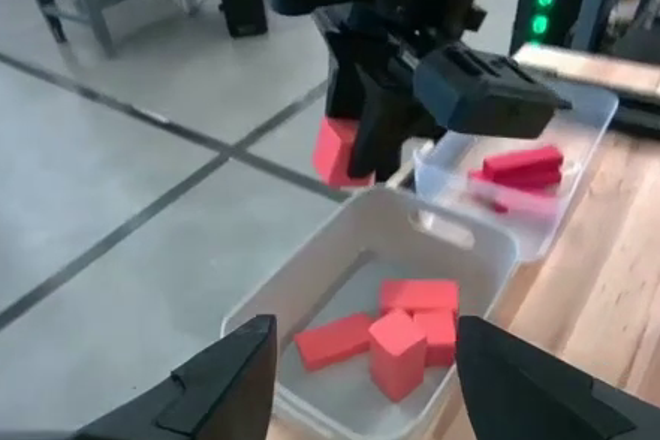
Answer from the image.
Prompt: What's the lateral misalignment of the red bar block at column 442, row 332 relative to the jaws in inches? A rough figure will do.
Response: Right by 3 inches

Prompt: What distance along the pointing axis separates the jaws from the red bar block at column 442, row 332 in inches? A rough figure will do.
Response: 9 inches

